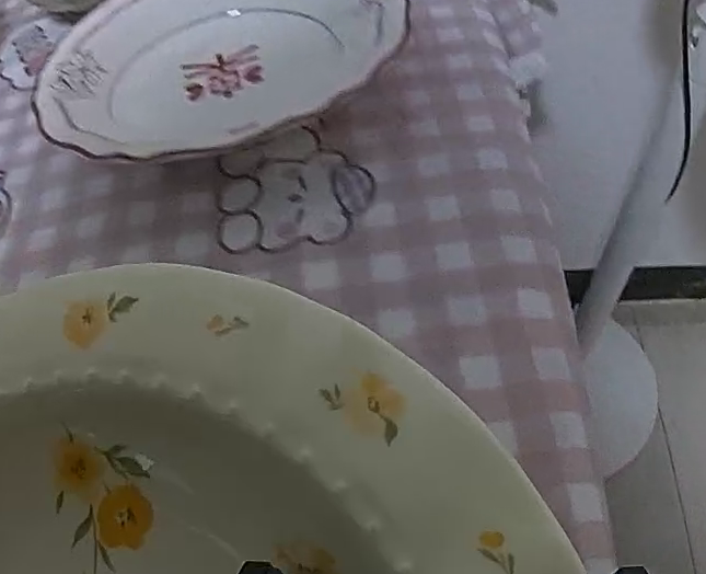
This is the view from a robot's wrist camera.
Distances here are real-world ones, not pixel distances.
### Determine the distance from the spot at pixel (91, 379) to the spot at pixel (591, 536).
5.6 inches

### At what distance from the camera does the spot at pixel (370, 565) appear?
4.0 inches

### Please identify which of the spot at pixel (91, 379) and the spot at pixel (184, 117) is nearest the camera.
the spot at pixel (91, 379)

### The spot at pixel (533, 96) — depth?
28.4 inches

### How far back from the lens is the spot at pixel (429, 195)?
10.2 inches

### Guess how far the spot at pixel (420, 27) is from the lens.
13.1 inches

